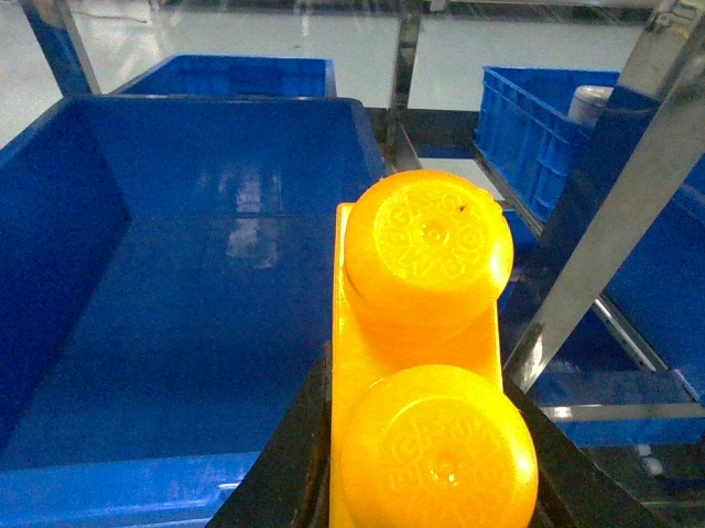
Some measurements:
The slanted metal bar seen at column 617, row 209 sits 9.6 in from the camera.
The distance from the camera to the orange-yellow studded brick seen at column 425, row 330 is 2.7 in.
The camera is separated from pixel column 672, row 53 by 7.6 in.
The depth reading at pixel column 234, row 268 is 22.1 in.
